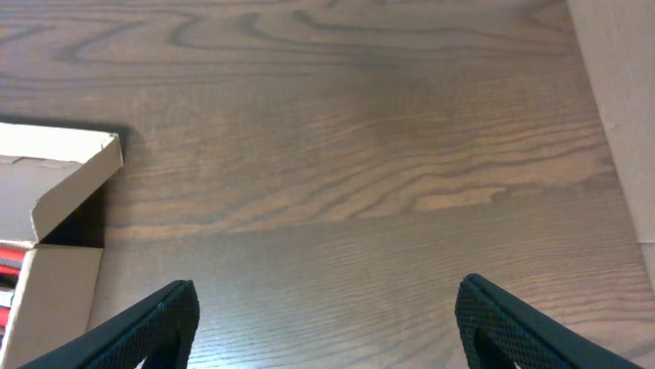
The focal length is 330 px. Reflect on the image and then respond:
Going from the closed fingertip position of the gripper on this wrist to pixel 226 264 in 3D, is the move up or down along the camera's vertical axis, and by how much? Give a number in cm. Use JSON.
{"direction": "down", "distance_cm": 5.8}

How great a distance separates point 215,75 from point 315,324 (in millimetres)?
327

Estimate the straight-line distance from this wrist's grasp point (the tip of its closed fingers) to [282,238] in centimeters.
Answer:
29.7

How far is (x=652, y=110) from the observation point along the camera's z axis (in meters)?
0.38

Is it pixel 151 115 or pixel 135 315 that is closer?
pixel 135 315

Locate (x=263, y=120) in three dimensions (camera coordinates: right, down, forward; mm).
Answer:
(-76, -78, 414)

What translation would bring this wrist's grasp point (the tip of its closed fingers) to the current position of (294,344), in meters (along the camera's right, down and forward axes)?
(-0.033, 0.143, 0.270)

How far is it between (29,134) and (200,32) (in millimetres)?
230

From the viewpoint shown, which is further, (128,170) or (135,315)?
(128,170)

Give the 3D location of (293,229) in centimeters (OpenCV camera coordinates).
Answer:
(-3.7, 5.4, 39.0)

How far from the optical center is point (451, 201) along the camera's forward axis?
0.41m

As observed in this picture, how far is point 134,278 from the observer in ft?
1.21

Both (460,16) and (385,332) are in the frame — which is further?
(460,16)

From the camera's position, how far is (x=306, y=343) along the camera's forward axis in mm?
366

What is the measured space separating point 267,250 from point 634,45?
1.637 ft

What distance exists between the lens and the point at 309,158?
0.41 metres

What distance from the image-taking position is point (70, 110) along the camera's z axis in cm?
40.4

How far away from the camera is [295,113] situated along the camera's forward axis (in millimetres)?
418

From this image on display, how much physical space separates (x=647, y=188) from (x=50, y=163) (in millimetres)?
699

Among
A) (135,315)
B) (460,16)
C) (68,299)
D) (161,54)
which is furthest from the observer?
(460,16)

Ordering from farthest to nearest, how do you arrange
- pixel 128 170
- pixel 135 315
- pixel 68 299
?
pixel 128 170 → pixel 68 299 → pixel 135 315

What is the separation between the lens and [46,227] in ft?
0.98

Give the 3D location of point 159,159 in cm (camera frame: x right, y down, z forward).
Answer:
(-19.9, -2.8, 39.8)

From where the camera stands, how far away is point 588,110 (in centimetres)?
44.1

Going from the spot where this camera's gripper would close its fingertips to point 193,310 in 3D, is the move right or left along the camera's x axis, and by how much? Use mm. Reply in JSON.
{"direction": "left", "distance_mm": 37}

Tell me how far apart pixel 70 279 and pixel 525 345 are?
399mm

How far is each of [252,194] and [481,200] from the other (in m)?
0.28
